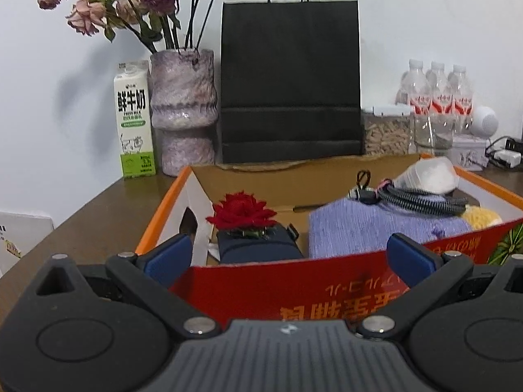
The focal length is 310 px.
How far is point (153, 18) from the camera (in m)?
0.480
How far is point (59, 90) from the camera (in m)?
0.610
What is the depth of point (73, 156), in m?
0.654
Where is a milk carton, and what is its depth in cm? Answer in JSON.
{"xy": [132, 92], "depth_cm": 53.5}
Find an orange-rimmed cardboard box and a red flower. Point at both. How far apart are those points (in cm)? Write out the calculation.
Orange-rimmed cardboard box: pixel (348, 286), depth ~ 18.1 cm
Red flower: pixel (241, 210), depth ~ 25.4 cm
Offset in the image plane ~ 8.7 cm
Depth offset = 25.4 - 18.1 = 7.3 cm
Straight-line distance = sqrt(offset in the image plane**2 + depth offset**2) = sqrt(8.7**2 + 7.3**2) = 11.4 cm
